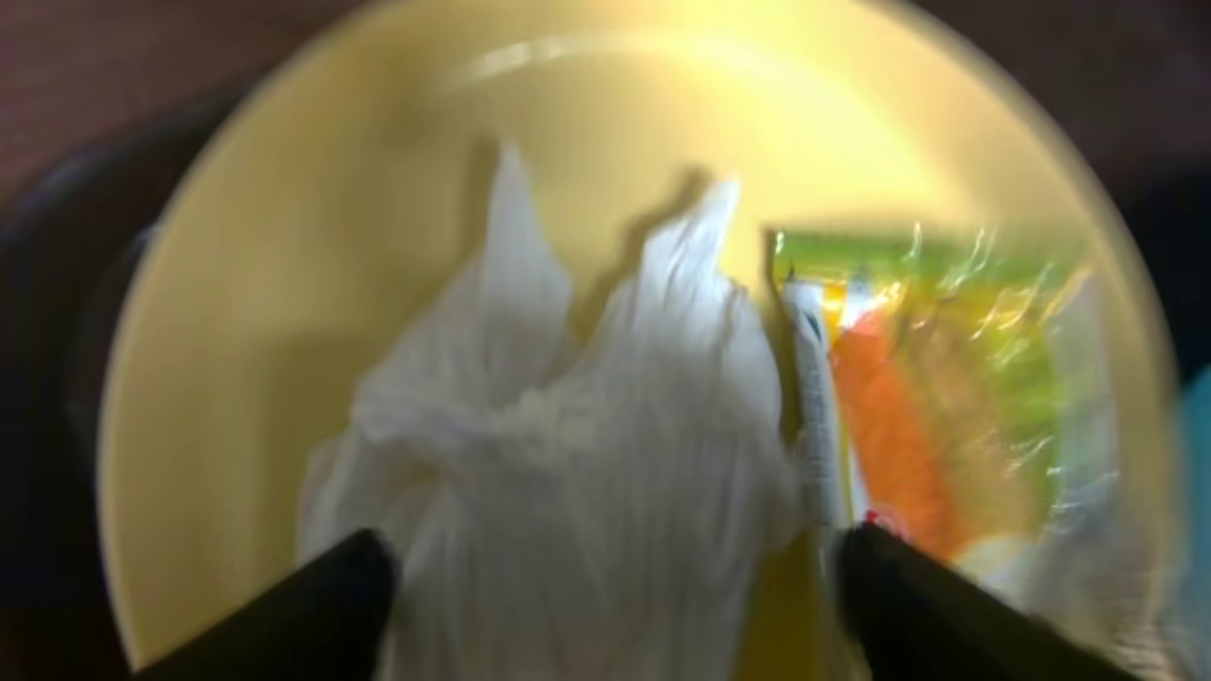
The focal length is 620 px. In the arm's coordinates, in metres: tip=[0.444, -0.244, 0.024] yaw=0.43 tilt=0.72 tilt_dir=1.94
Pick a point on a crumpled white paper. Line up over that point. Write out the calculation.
Crumpled white paper: pixel (568, 454)
Going straight down, the gripper lands at: (603, 557)
Gap right in the picture ≈ -0.006 m
Gap up in the picture ≈ 0.016 m
Picture right, in the arm's axes = (cos(yaw), sin(yaw)) = (cos(0.43), sin(0.43)) = (0.909, 0.417)
Picture up, in the arm's axes = (-sin(yaw), cos(yaw)) = (-0.417, 0.909)
Move = gap right * picture right + gap up * picture up = -0.006 * (0.909, 0.417) + 0.016 * (-0.417, 0.909) = (-0.012, 0.012) m
New position = tip + move = (0.444, -0.244) + (-0.012, 0.012) = (0.432, -0.232) m
Distance to move = sqrt((-0.012)^2 + 0.012^2) = 0.017 m
Lined up to begin with (within 0.02 m)? 0.017 < 0.02, so yes
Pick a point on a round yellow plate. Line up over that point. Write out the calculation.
Round yellow plate: pixel (284, 246)
Going straight down, the gripper lands at: (603, 557)
Gap right in the picture ≈ -0.063 m
Gap up in the picture ≈ 0.056 m
Picture right, in the arm's axes = (cos(yaw), sin(yaw)) = (cos(0.43), sin(0.43)) = (0.909, 0.417)
Picture up, in the arm's axes = (-sin(yaw), cos(yaw)) = (-0.417, 0.909)
Move = gap right * picture right + gap up * picture up = -0.063 * (0.909, 0.417) + 0.056 * (-0.417, 0.909) = (-0.081, 0.025) m
New position = tip + move = (0.444, -0.244) + (-0.081, 0.025) = (0.363, -0.219) m
Distance to move = sqrt((-0.081)^2 + 0.025^2) = 0.085 m
Lined up to begin with (within 0.02 m)? 0.085 >= 0.02, so no
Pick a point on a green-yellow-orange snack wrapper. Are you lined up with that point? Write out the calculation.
Green-yellow-orange snack wrapper: pixel (928, 398)
Going straight down, the gripper lands at: (603, 557)
Gap right in the picture ≈ 0.063 m
Gap up in the picture ≈ 0.029 m
Picture right, in the arm's axes = (cos(yaw), sin(yaw)) = (cos(0.43), sin(0.43)) = (0.909, 0.417)
Picture up, in the arm's axes = (-sin(yaw), cos(yaw)) = (-0.417, 0.909)
Move = gap right * picture right + gap up * picture up = 0.063 * (0.909, 0.417) + 0.029 * (-0.417, 0.909) = (0.045, 0.053) m
New position = tip + move = (0.444, -0.244) + (0.045, 0.053) = (0.489, -0.191) m
Distance to move = sqrt(0.045^2 + 0.053^2) = 0.070 m
Lined up (within 0.02 m)? 0.070 >= 0.02, so no
